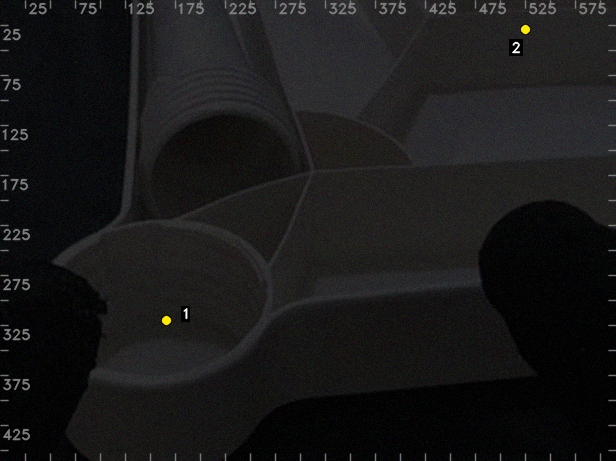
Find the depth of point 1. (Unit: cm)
18.3 centimetres
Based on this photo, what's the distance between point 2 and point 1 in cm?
21.6 centimetres
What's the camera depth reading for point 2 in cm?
32.5 centimetres
